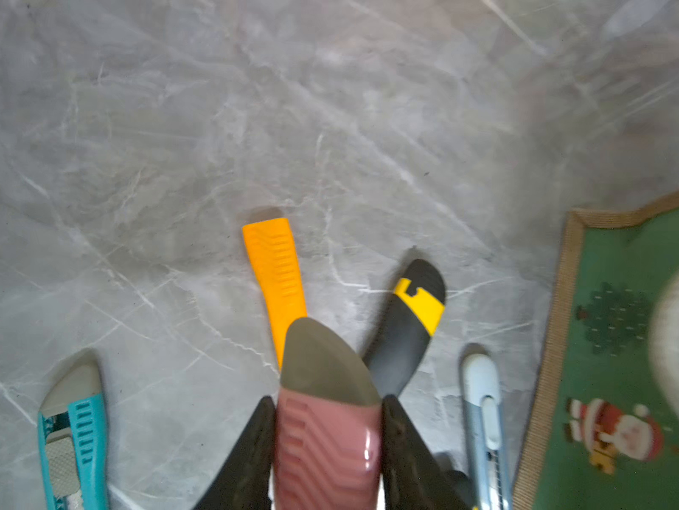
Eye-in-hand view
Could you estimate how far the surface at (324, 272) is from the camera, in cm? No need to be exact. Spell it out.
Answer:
Twenty-two centimetres.
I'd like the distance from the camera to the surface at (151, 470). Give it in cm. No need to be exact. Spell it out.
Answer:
Eighteen centimetres.
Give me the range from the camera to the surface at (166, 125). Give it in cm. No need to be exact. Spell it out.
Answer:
Twenty-two centimetres.
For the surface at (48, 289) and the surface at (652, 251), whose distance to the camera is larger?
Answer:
The surface at (652, 251).
